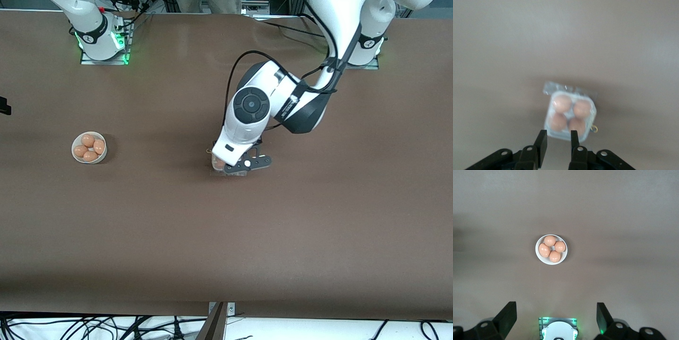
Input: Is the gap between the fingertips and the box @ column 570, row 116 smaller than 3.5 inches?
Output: no
